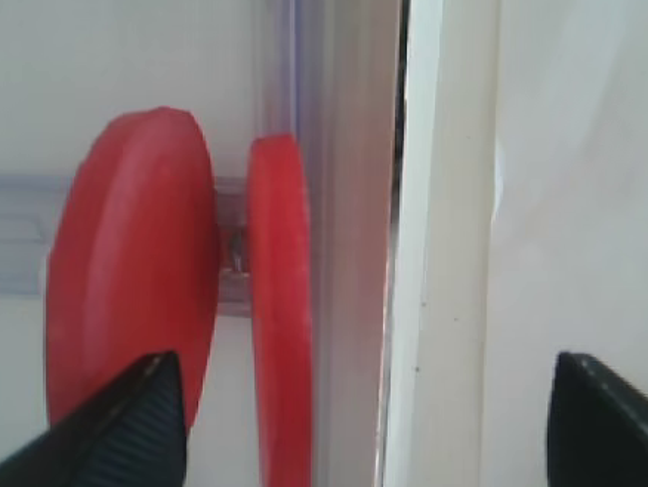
Prompt: please estimate depth for point (207, 348)
Response: I'd say 7.5 in.

Prompt: How far does point (447, 111) lie from the point of view of this shot?
Response: That's 7.2 in.

Prompt: Please give distance of point (533, 222) from point (447, 111).
Response: My estimate is 1.5 in.

Prompt: How far is point (605, 430) from me, looking through this camera?
Response: It's roughly 3.8 in from the lens.

Prompt: What's the z-distance of point (22, 310) from the camera?
Response: The depth is 8.5 in.

Prompt: How far from the camera would you say point (527, 181) is?
Response: Point (527, 181) sits about 7.4 in away.

